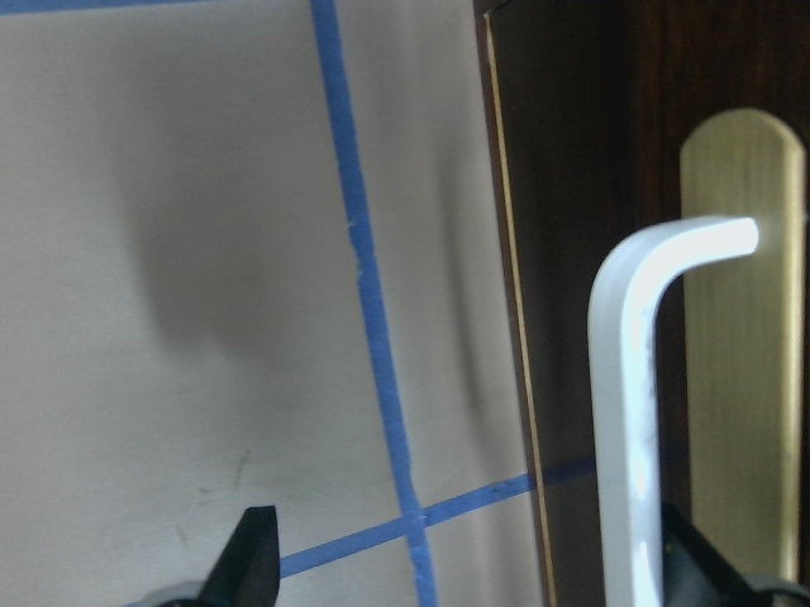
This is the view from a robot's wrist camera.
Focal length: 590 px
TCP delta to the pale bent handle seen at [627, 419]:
Right 3.6 centimetres; up 3.6 centimetres; back 2.8 centimetres
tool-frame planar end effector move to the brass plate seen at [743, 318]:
Right 6.5 centimetres; up 5.7 centimetres
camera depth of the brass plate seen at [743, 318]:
13.5 centimetres
